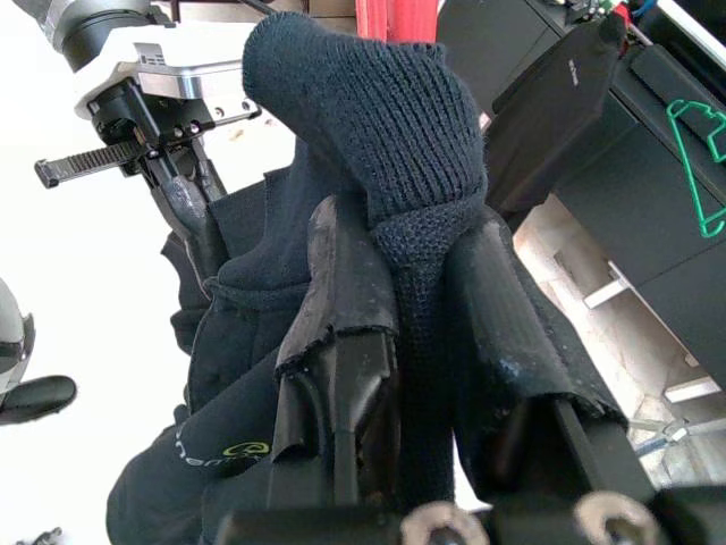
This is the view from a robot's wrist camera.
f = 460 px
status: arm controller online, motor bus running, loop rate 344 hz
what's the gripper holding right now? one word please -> sock
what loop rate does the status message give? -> 344 hz
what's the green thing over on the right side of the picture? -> a green clothes hanger
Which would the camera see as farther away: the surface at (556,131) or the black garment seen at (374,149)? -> surface at (556,131)
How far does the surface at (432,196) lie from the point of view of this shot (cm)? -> 7.0
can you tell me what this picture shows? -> a gripper is pinching a dark knitted sock above a white surface, with other dark clothing, another robot arm and a green hanger around it.
